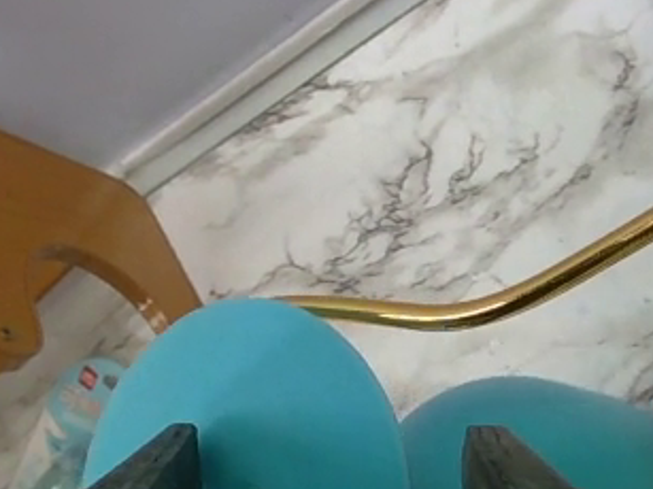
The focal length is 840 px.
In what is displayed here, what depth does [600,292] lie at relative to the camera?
369 millimetres

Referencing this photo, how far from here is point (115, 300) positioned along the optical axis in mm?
503

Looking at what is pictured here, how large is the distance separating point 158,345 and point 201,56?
370 mm

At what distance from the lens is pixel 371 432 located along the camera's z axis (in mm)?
121

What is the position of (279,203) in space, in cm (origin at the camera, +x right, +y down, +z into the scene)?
(-2.5, -2.2, 46.8)

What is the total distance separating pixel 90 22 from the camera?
1.443ft

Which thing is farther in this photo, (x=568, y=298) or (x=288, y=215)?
(x=288, y=215)

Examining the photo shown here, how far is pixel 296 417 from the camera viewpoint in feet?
0.416

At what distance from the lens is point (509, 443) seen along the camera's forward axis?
128 millimetres

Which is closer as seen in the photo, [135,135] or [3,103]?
[3,103]

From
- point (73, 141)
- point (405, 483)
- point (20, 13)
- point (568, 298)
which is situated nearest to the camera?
point (405, 483)

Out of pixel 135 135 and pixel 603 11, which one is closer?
pixel 603 11

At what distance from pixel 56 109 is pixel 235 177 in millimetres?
104

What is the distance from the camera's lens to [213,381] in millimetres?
134

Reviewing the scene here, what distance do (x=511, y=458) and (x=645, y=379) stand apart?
0.259 m

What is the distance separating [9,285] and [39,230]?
0.052 metres

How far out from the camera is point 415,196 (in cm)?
42.7

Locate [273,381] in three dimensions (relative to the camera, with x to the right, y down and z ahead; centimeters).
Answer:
(-0.8, 2.1, 13.0)

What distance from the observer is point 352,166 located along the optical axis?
45.0cm

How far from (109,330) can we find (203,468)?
0.385 metres

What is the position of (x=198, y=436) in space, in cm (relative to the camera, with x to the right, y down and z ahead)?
(-2.0, 3.1, 13.4)

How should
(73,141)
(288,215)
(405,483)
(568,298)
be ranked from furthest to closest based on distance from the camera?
(73,141) → (288,215) → (568,298) → (405,483)

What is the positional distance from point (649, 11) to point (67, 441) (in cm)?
38.5
